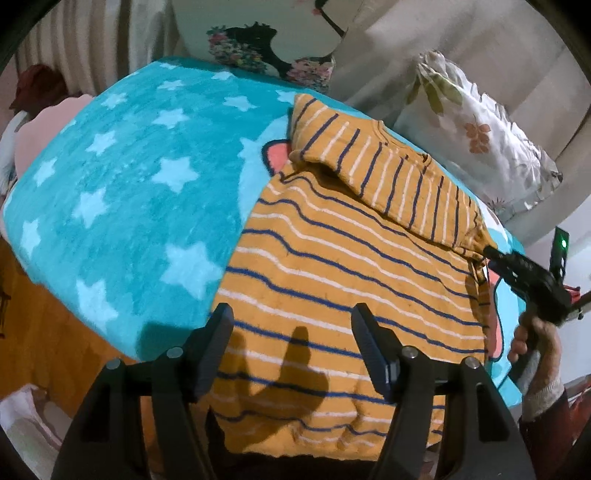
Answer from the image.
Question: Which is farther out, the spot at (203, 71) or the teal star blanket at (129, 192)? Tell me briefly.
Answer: Farther: the spot at (203, 71)

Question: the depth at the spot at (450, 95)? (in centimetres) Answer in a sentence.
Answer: It's about 28 centimeters away.

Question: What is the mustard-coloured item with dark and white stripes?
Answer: It is a striped piece of clothing with long sleeves, one of which is folded across its upper part.

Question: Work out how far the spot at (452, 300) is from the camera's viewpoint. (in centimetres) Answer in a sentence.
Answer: Its depth is about 25 centimeters.

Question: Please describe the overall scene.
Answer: A striped garment lies on a soft blue surface decorated with pale stars, with light-coloured cushions behind it. Black gripper jaws extend into the foreground, and a person's hand on the right holds a black device whose tip is at the garment. A wooden floor is visible on the left.

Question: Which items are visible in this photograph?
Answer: The photograph shows a striped garment, a star-patterned blanket, patterned cushions, a wooden floor, black grippers and a person's hand holding a black device.

